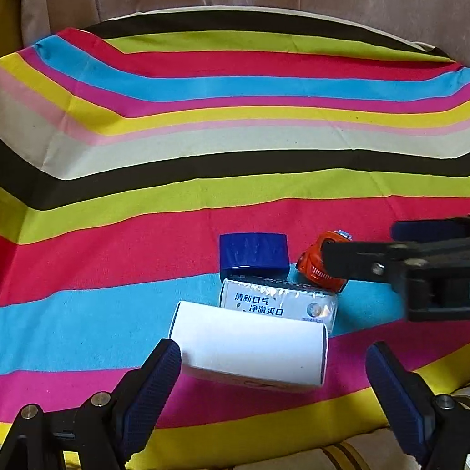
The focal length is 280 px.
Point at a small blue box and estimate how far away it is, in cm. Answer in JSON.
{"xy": [245, 254], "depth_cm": 19.0}
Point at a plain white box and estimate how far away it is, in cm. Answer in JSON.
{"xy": [224, 346], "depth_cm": 13.8}
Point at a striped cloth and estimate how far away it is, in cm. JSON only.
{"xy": [128, 141], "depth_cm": 29.2}
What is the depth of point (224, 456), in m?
0.137
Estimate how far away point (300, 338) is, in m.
0.145
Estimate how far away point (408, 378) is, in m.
0.083
